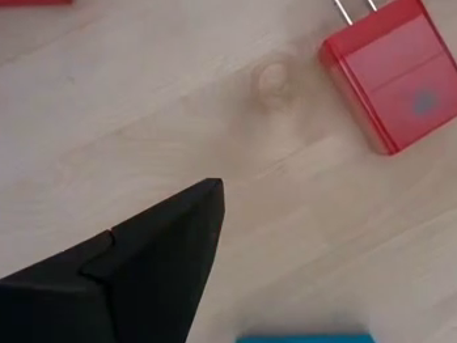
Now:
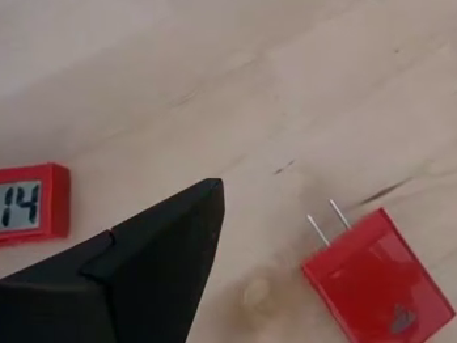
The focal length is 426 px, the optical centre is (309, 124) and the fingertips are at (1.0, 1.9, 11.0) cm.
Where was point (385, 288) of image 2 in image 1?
[408, 67]
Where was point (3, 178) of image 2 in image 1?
out of view
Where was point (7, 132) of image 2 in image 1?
out of view
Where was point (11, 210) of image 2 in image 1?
out of view
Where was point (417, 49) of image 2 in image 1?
out of view
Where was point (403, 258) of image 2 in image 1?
[431, 41]
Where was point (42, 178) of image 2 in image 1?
out of view
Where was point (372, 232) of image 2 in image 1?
[400, 14]
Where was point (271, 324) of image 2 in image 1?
[287, 107]
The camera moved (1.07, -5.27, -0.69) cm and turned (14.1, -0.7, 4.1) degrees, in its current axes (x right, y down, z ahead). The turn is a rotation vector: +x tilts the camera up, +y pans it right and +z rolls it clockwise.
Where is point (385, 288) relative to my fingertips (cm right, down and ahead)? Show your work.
Same point in image 1: (408, 67)
Lens distortion: small
Corrected for the turn = (408, 67) rotated by (-14.1, 0.7, -4.1) degrees = (412, 165)
Disparity in y = 165 − 288 = -123 px
Pixels from centre = 165 − 124 = 41 px
Depth = (focal length × move down − pixels from centre × move ahead) ÷ disparity = (426 × (-5.27) − 41 × (-0.69)) ÷ (-123) = (-2245.02 − (-28.29)) ÷ (-123) = -2216.73 ÷ (-123) = 18.0 cm
Right of the camera = (x − centre x) × depth ÷ focal length = (385 − 309) × 18.0 ÷ 426 = 3.2 cm
Down from the camera = (y − centre y) × depth ÷ focal length = (288 − 124) × 18.0 ÷ 426 = 6.9 cm
From the fingertips = (right, down, depth) − fingertips = (3.2, 6.9, 18.0) − (1.0, 1.9, 11.0) = (2.2, 5.0, 7.0) cm
Between the fingers? no
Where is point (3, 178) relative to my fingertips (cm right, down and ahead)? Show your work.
Same point in image 1: out of view, so can't triangulate
Depth ≈ 19.3 cm
Right of the camera ≈ -14.1 cm
Down from the camera ≈ 2.5 cm
From the fingertips = (right, down, depth) − fingertips = (-14.1, 2.5, 19.3) − (1.0, 1.9, 11.0) = (-15.1, 0.6, 8.3) cm
Between the fingers? no
